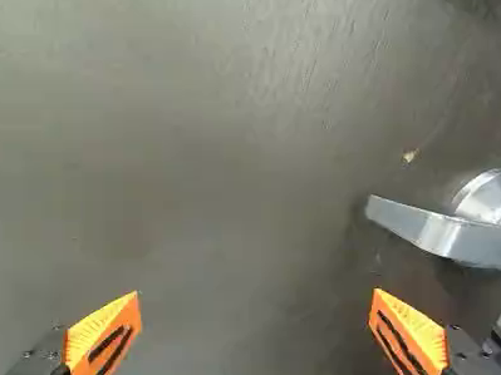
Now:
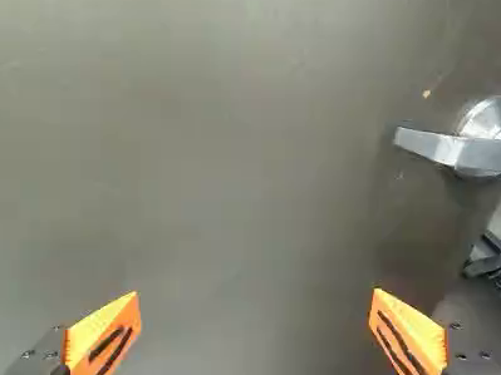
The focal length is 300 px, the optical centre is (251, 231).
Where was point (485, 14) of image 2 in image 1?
[488, 65]
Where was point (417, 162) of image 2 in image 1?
[398, 242]
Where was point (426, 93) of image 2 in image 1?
[409, 155]
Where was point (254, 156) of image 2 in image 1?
[174, 212]
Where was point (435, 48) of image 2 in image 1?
[422, 100]
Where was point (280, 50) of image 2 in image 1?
[212, 80]
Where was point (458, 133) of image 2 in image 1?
[452, 211]
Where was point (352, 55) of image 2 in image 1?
[310, 98]
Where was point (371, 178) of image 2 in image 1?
[337, 257]
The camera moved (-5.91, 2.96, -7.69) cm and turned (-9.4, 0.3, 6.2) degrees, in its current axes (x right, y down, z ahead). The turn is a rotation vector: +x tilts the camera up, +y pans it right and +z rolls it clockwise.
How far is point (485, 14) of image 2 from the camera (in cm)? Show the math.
Match in image 1: (488, 65)
Lens distortion: too large to triangulate
Depth ~ 25.3 cm
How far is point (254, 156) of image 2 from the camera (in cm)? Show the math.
Match in image 1: (174, 212)
Lens distortion: small
Without the rotation = (174, 212) rotated by (9.4, -0.3, -6.2) degrees = (166, 170)
Shift in x = 166 - 254 = -88 px
Pixels from centre = 166 - 251 = -85 px
Depth = (focal length * move right - pixels from centre * move ahead) / shift = (300 * (-5.91) - (-85) * (-7.69)) / (-88) = (-1773 - 653.65) / (-88) = -2426.65 / (-88) = 27.6 cm
